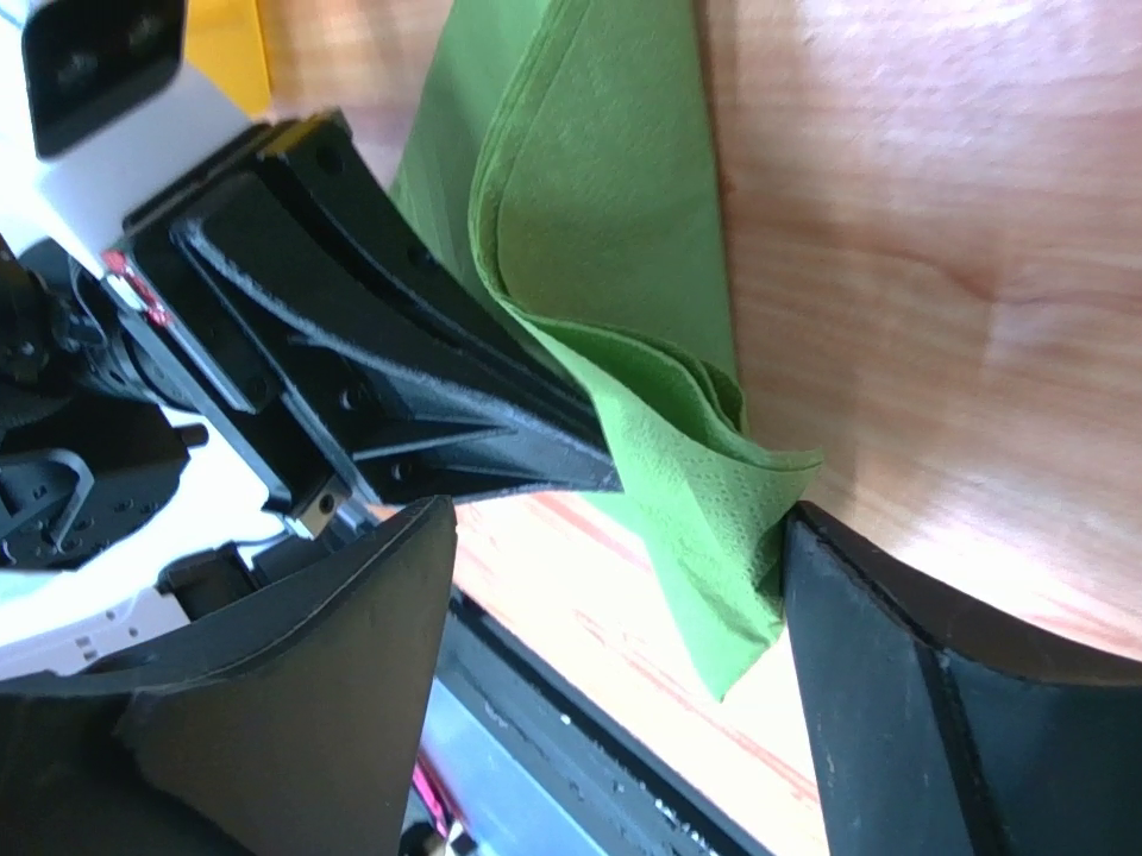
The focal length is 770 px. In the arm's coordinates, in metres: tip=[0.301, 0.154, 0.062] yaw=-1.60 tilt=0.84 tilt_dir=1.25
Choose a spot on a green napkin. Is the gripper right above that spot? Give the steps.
Green napkin: at (553, 188)
Where the gripper would land: (773, 406)
Offset right in the image ~ -0.040 m
Offset up in the image ~ 0.048 m
Image right, in the arm's axes = (cos(yaw), sin(yaw)) = (cos(-1.60), sin(-1.60)) = (-0.029, -1.000)
Image up, in the arm's axes = (-sin(yaw), cos(yaw)) = (1.000, -0.029)
Move = offset right * image right + offset up * image up = -0.040 * (-0.029, -1.000) + 0.048 * (1.000, -0.029) = (0.049, 0.039) m
New position = tip + move = (0.301, 0.154) + (0.049, 0.039) = (0.350, 0.193) m
Distance to move = sqrt(0.049**2 + 0.039**2) = 0.063 m
Lined up (within 0.02 m)? 0.063 >= 0.02, so no
